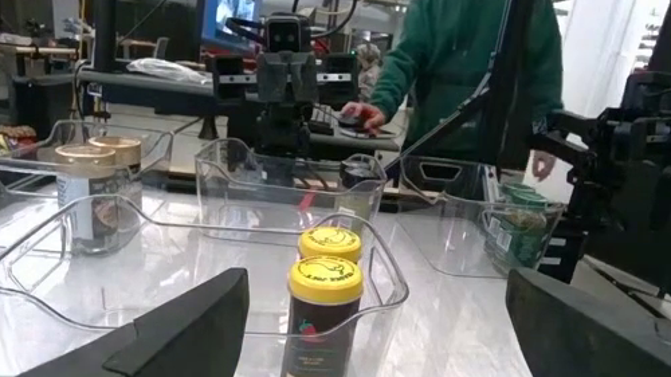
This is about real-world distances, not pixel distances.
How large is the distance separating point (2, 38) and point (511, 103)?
16.941 feet

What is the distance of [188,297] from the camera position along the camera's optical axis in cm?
8.6

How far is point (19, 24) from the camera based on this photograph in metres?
4.422

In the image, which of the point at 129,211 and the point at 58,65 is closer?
the point at 129,211

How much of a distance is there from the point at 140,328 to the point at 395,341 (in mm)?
367

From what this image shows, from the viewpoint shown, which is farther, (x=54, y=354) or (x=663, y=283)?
(x=663, y=283)

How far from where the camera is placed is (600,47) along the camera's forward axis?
4.358 m

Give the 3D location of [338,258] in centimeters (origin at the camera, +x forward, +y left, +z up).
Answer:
(31.8, -0.3, -5.2)

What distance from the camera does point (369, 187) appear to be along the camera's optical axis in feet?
1.879

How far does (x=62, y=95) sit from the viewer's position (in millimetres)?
4179

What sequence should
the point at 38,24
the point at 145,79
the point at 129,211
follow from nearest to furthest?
1. the point at 129,211
2. the point at 145,79
3. the point at 38,24

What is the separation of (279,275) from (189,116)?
70.9 centimetres

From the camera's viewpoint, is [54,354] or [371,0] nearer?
[54,354]

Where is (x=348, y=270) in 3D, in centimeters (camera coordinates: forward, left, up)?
(28.3, -0.8, -5.4)

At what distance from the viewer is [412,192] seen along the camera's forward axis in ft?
2.743

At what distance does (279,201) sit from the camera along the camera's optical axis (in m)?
0.577

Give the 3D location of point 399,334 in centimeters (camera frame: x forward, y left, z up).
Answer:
(41.7, -6.2, -14.3)

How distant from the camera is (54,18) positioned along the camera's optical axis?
459.2cm

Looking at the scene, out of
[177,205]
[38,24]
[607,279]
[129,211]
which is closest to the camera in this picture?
[129,211]

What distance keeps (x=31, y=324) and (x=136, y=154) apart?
0.793ft

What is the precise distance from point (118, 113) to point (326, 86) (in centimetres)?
75.9

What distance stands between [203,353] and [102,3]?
47.96 inches

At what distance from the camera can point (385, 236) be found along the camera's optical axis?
0.660m
